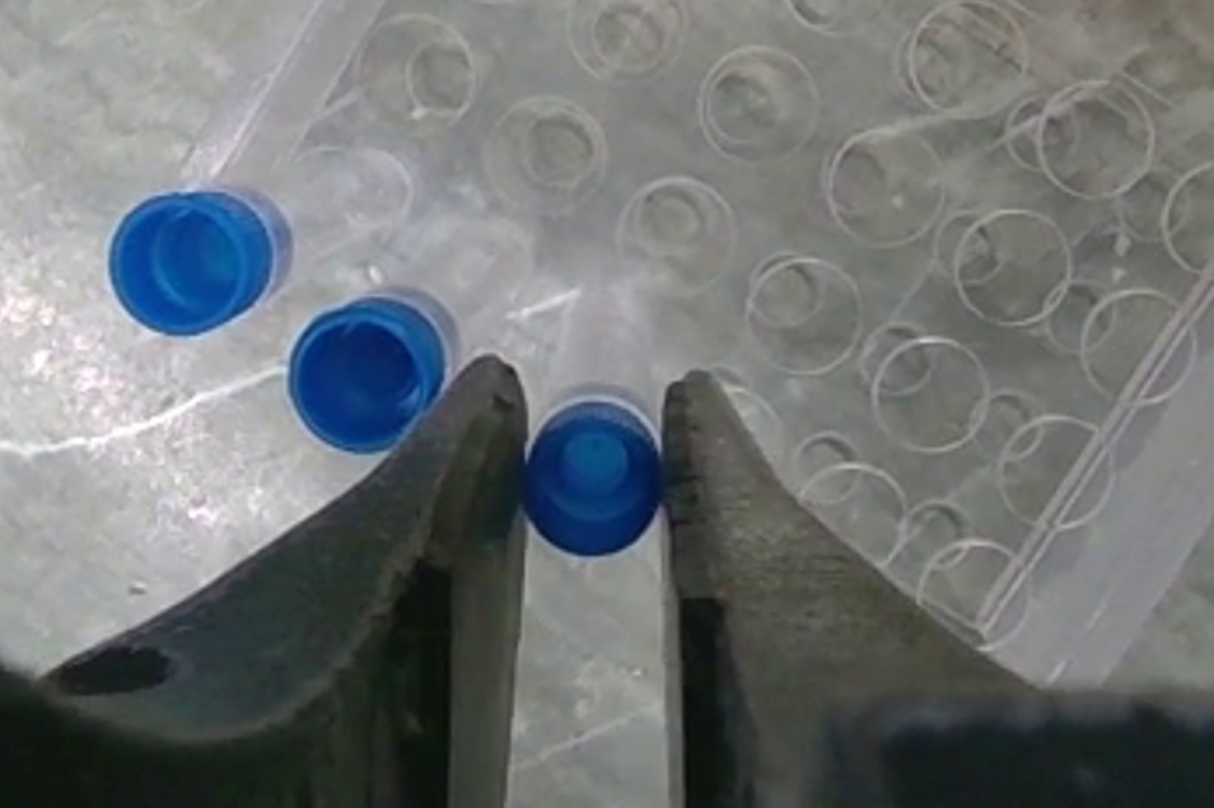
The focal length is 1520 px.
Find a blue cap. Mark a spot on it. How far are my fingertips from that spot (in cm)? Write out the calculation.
Where the fingertips would meet: pixel (598, 401), depth ≈ 14.9 cm
Blue cap: pixel (593, 484), depth ≈ 13.0 cm
Forward = object depth - fingertip depth = 13.0 - 14.9 = -1.9 cm
Right of the fingertips ≈ 0.0 cm
Down from the fingertips ≈ 0.5 cm
Straight-line distance = √(forward² + right² + down²) = √((-1.9)² + 0.0² + 0.5²) = 2.0 cm
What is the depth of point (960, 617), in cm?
22.7
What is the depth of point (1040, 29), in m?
0.219
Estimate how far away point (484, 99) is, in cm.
21.9
